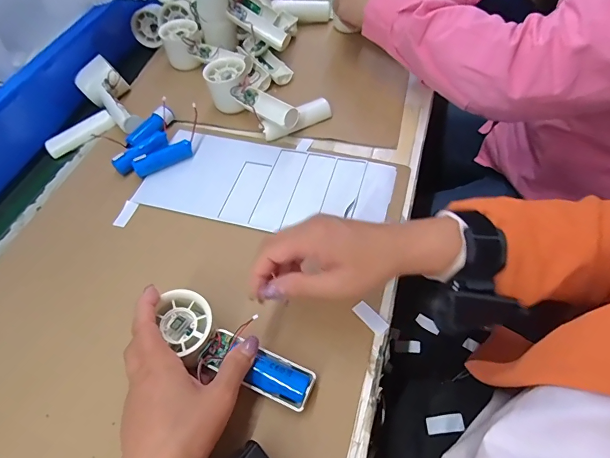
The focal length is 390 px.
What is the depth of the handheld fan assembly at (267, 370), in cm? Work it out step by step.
Opposite edges: (157, 307), (303, 407)
Real span ≈ 15.1 cm
Span in pixels = √((303 − 157)² + (407 − 307)²) = 177 px
Depth = focal length × real span / span in pixels = 390 × 15.1 / 177 = 33.3 cm
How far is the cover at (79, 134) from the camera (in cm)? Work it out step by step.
Opposite edges: (47, 152), (111, 117)
Real span ≈ 10.0 cm
Span in pixels = √((111 − 47)² + (152 − 117)²) = 73 px
Depth = focal length × real span / span in pixels = 390 × 10.0 / 73 = 53.4 cm
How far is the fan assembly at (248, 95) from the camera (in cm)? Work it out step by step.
Opposite edges: (212, 61), (288, 129)
Real span ≈ 13.4 cm
Span in pixels = √((288 − 212)² + (129 − 61)²) = 102 px
Depth = focal length × real span / span in pixels = 390 × 13.4 / 102 = 51.2 cm
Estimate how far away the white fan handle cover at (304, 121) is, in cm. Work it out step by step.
Opposite edges: (263, 132), (330, 106)
Real span ≈ 9.5 cm
Span in pixels = √((330 − 263)² + (132 − 106)²) = 72 px
Depth = focal length × real span / span in pixels = 390 × 9.5 / 72 = 51.5 cm
